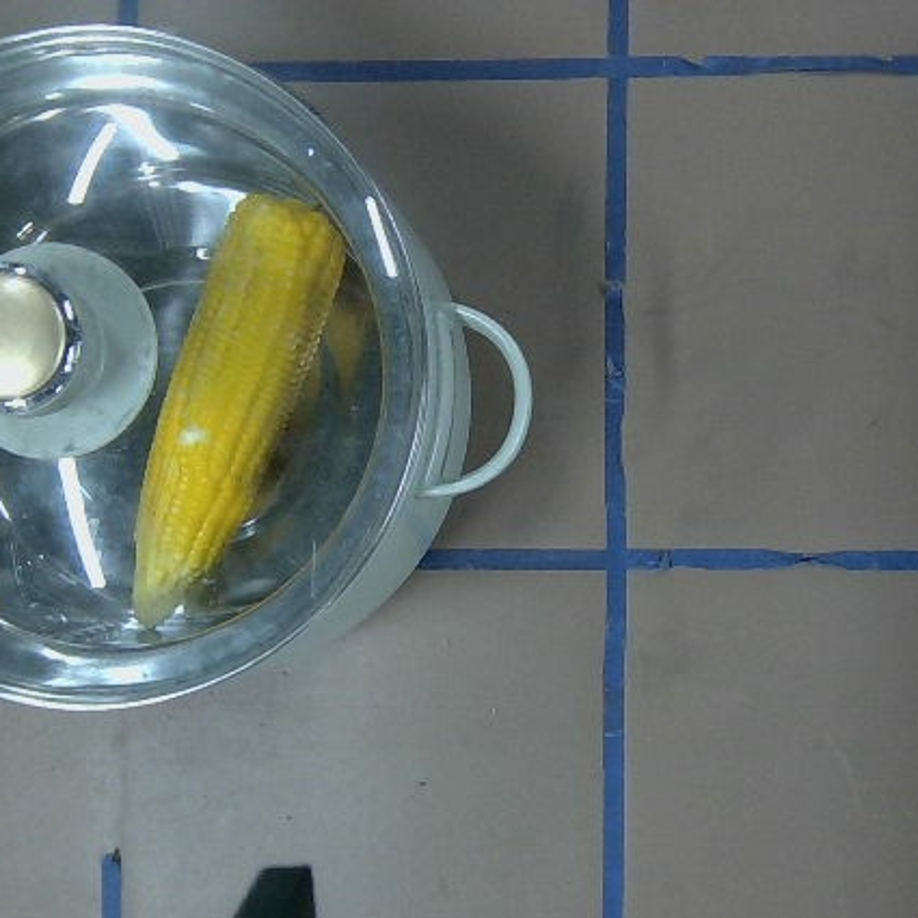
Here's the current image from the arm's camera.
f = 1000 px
**If you swept your eyes down from the top edge of the picture, which of the lid or the corn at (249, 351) would you come to first?**
the lid

**Along the image's horizontal, which way should someone push the lid to move it toward the corn, right or left?**
right

**After rotating the image 360 degrees, does the lid appear to the left of the corn?**
yes

